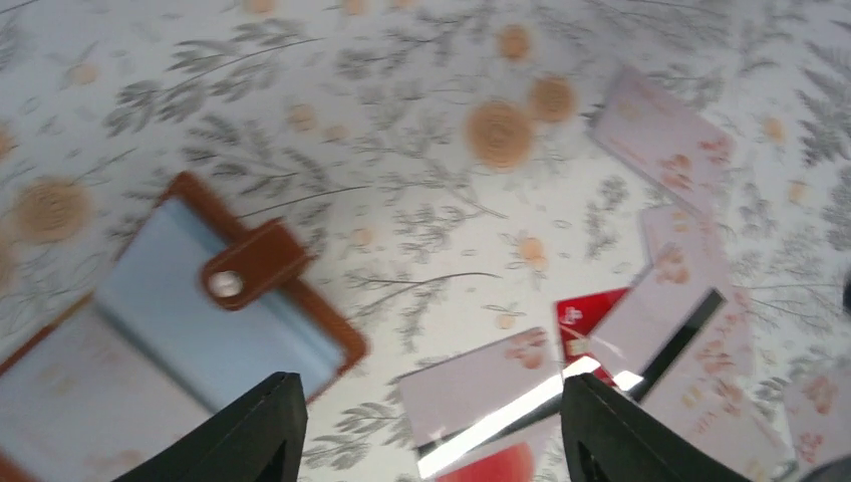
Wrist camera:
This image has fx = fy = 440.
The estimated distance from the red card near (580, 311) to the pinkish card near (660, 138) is 117 mm.
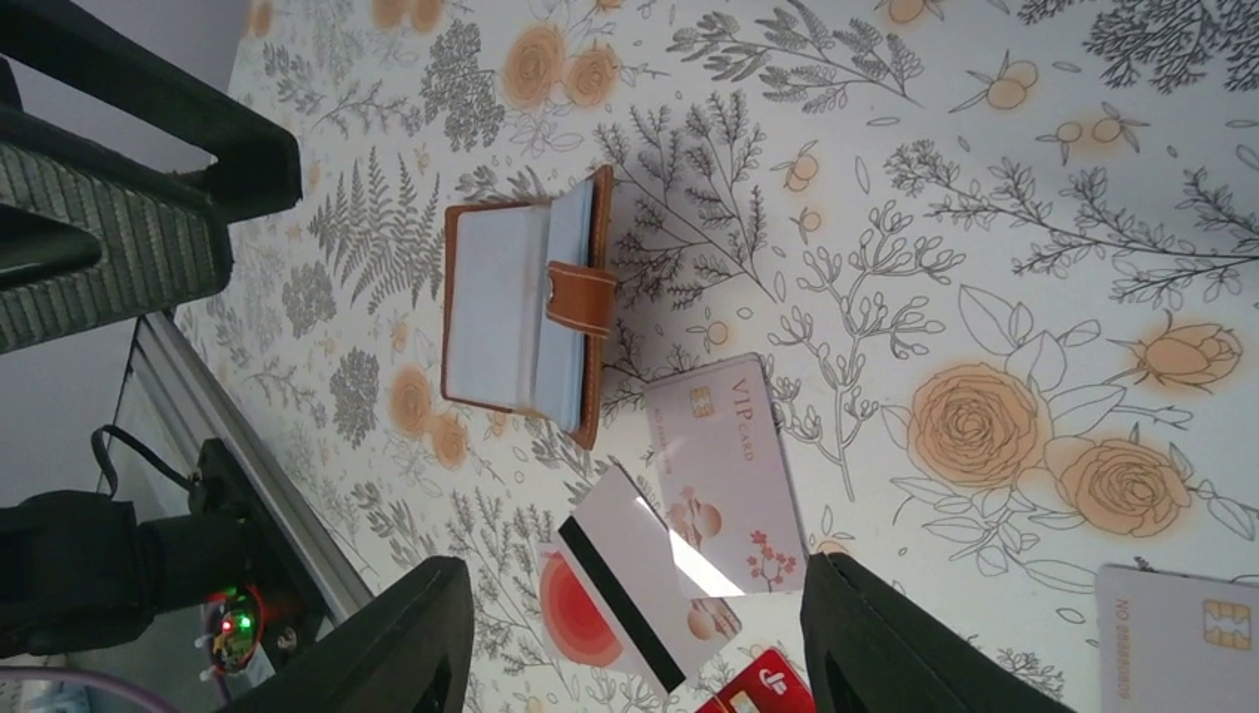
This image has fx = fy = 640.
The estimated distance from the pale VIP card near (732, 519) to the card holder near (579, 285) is 107 mm.
